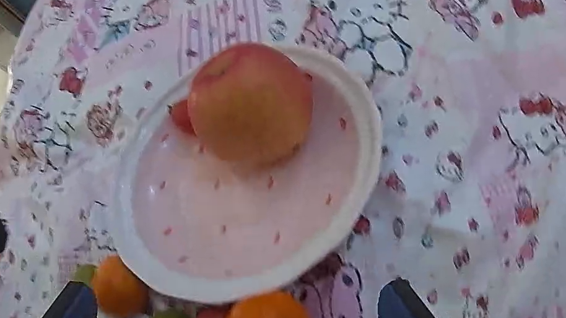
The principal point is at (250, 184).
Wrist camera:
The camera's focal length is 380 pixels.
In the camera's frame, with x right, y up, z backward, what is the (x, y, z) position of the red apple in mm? (8, 44, -217)
